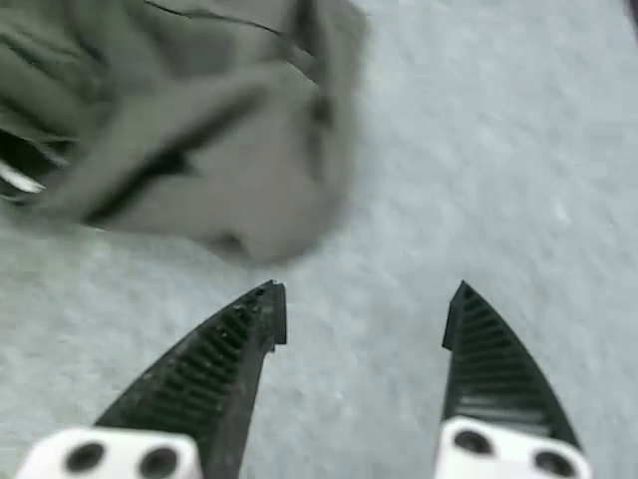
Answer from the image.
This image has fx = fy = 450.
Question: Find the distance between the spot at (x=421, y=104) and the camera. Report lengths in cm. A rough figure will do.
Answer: 29 centimeters

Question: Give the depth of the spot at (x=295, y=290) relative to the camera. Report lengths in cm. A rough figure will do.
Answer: 29 centimeters

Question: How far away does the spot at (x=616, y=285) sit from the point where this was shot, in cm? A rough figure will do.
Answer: 34 centimeters

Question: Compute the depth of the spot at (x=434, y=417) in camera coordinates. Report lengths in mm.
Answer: 326 millimeters

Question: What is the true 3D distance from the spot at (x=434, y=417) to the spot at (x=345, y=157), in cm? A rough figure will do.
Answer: 20 centimeters

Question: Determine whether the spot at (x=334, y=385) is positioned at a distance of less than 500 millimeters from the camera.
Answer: Yes

